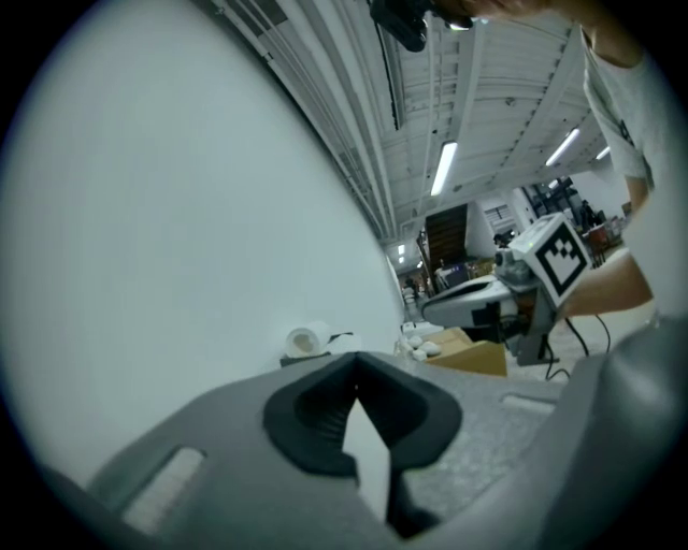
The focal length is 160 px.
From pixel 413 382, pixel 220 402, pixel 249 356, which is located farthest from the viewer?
pixel 249 356

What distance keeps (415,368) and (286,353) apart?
255mm

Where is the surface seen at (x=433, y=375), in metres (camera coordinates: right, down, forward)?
(0.040, 0.049, 0.065)

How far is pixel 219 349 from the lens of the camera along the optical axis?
156 millimetres

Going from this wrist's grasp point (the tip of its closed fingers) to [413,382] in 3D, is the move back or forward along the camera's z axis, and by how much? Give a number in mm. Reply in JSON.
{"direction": "back", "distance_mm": 47}

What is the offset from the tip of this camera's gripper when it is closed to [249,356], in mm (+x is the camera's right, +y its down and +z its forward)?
(-150, 65, 84)

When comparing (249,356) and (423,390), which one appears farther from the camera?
(249,356)

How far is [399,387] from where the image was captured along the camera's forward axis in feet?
0.217

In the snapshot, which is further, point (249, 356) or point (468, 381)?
point (249, 356)

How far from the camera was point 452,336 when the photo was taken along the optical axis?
1.203 m

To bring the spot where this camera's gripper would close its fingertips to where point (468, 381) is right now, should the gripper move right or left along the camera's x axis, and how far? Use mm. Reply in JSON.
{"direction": "right", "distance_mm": 43}

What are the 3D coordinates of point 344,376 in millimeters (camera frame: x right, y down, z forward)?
(-4, 67, 94)

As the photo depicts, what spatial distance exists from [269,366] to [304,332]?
8.4 cm

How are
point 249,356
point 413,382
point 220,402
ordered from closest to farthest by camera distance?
1. point 220,402
2. point 413,382
3. point 249,356

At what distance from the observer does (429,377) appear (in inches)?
2.51

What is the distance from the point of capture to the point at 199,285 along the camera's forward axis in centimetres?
15.5

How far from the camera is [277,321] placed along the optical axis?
0.271m

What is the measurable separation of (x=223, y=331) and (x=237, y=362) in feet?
0.149

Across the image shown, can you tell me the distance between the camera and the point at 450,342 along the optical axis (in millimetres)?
1104

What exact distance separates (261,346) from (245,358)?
0.034 meters

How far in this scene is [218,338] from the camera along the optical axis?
16.0cm

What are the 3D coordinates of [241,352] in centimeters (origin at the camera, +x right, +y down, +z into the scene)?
(-14.8, 10.9, 18.3)

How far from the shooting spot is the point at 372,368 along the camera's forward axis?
0.299 feet

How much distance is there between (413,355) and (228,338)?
1220 millimetres

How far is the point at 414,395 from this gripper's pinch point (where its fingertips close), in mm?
57

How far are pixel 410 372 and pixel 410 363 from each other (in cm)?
1.4
